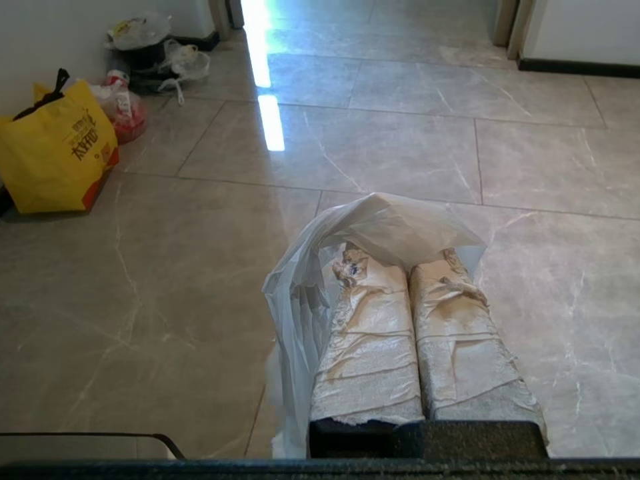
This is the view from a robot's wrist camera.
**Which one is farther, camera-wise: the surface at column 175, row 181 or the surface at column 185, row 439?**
Between the surface at column 185, row 439 and the surface at column 175, row 181, the one that lies farther from the camera is the surface at column 175, row 181.

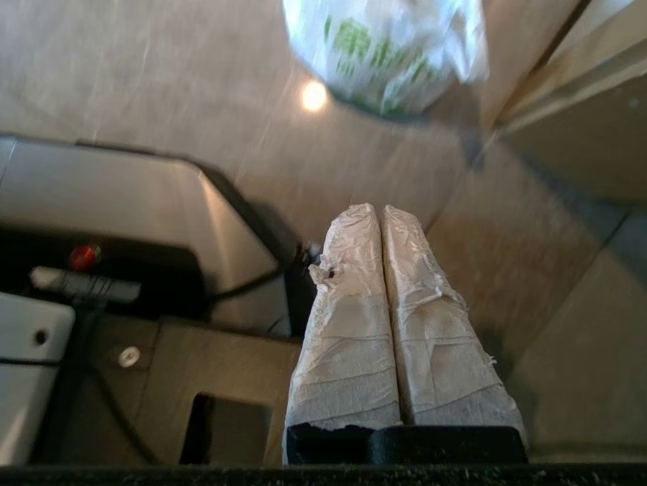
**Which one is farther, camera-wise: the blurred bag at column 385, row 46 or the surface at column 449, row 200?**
Between the surface at column 449, row 200 and the blurred bag at column 385, row 46, the one that lies farther from the camera is the surface at column 449, row 200.

